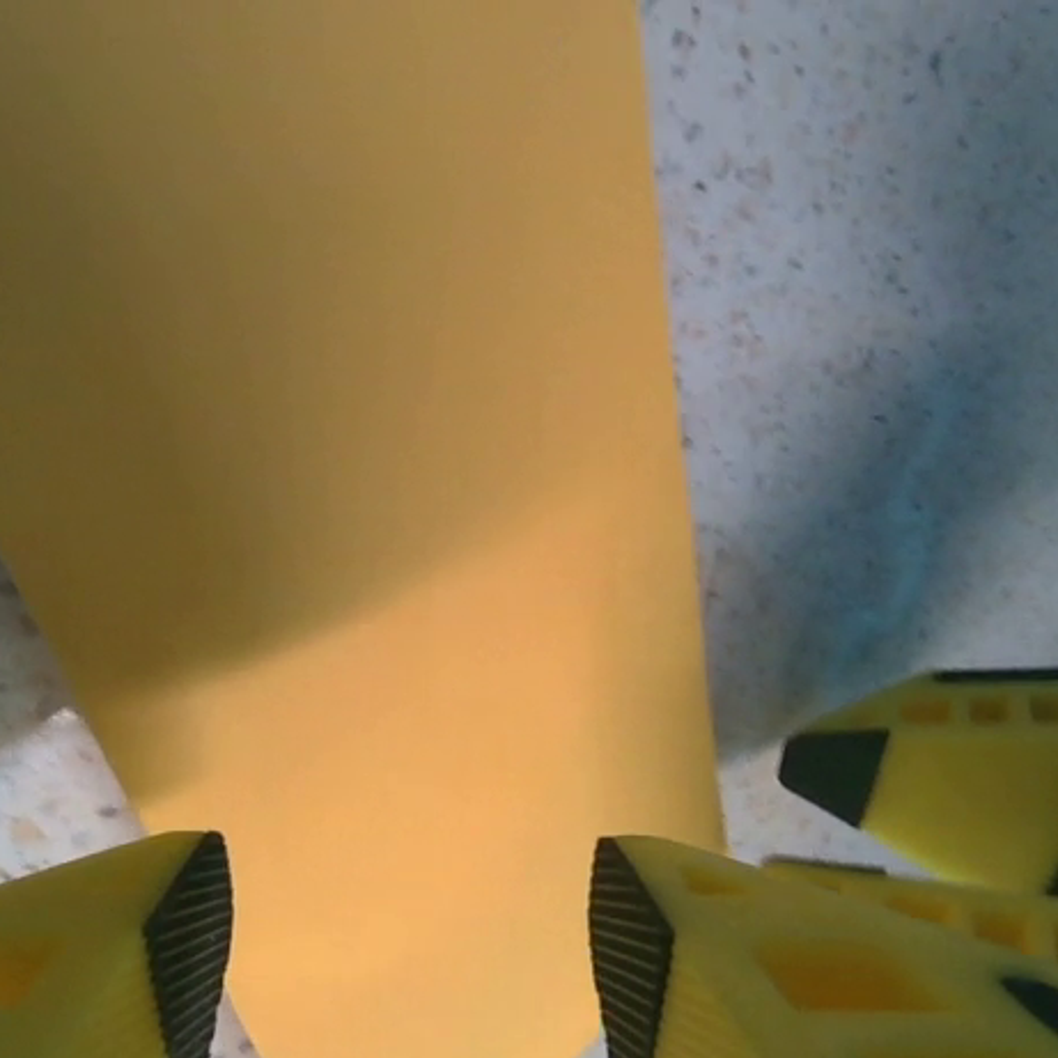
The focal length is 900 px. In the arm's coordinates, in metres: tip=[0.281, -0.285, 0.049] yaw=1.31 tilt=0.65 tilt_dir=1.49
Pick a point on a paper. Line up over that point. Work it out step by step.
Paper: at (331, 414)
Where the gripper would land: (249, 725)
Error right in the image ≈ 0.015 m
Error up in the image ≈ 0.041 m
Image right, in the arm's axes = (cos(yaw), sin(yaw)) = (cos(1.31), sin(1.31)) = (0.258, 0.966)
Image up, in the arm's axes = (-sin(yaw), cos(yaw)) = (-0.966, 0.258)
Move = error right × image right + error up × image up = 0.015 × (0.258, 0.966) + 0.041 × (-0.966, 0.258) = (-0.036, 0.025) m
Target = tip + move = (0.281, -0.285) + (-0.036, 0.025) = (0.245, -0.260) m
Length of the move = √((-0.036)² + 0.025²) = 0.044 m
Lined up before moving (within 0.02 m)? 0.044 ≥ 0.02, so no
